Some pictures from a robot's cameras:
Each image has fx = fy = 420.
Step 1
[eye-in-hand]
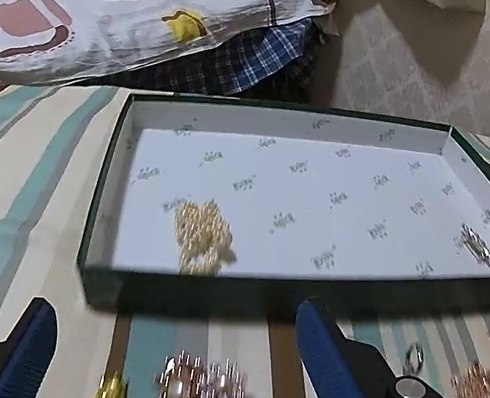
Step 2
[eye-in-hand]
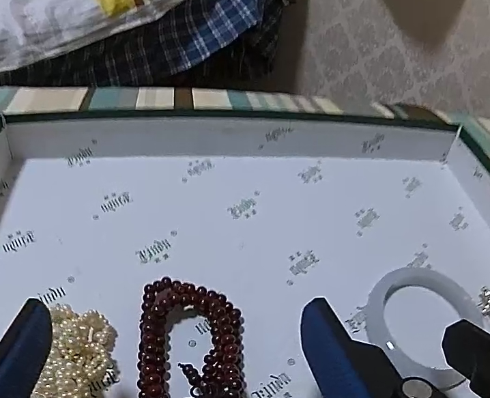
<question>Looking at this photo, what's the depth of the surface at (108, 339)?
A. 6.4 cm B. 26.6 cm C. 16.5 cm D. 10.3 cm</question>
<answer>C. 16.5 cm</answer>
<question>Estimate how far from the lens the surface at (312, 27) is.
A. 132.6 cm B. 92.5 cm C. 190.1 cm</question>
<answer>B. 92.5 cm</answer>
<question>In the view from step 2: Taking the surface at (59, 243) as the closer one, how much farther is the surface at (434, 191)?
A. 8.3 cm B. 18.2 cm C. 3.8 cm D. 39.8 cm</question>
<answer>A. 8.3 cm</answer>
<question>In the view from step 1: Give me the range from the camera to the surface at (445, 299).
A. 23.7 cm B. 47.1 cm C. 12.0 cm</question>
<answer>A. 23.7 cm</answer>
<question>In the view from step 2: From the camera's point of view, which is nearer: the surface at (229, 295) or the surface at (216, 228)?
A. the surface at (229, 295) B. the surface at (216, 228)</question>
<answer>A. the surface at (229, 295)</answer>
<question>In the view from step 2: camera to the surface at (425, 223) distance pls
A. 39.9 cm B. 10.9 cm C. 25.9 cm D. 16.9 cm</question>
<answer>C. 25.9 cm</answer>
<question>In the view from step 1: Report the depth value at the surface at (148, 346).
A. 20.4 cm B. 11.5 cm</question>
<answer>A. 20.4 cm</answer>
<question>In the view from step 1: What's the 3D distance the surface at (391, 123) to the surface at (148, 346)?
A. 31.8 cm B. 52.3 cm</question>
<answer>A. 31.8 cm</answer>
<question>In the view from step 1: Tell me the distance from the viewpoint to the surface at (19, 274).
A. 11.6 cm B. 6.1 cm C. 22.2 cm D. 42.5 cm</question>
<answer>C. 22.2 cm</answer>
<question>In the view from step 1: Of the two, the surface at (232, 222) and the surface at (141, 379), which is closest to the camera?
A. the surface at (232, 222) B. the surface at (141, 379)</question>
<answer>B. the surface at (141, 379)</answer>
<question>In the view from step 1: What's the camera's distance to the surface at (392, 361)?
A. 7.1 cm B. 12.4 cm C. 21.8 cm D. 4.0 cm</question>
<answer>C. 21.8 cm</answer>
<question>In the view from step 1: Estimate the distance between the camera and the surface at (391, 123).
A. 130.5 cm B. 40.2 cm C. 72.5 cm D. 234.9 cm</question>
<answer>B. 40.2 cm</answer>
